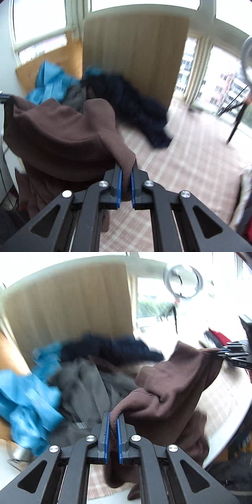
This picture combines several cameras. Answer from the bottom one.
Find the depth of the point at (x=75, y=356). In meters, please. 0.409m
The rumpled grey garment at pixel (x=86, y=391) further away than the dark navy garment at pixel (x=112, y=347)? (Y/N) N
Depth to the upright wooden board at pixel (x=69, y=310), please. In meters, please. 0.383m
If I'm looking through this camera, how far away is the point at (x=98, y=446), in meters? 0.068m
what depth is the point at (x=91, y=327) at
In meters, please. 0.466m
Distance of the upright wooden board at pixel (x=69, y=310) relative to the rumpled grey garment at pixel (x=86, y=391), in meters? 0.343m
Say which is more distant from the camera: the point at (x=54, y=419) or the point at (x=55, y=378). the point at (x=55, y=378)
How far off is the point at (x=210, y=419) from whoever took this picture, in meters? 0.341m
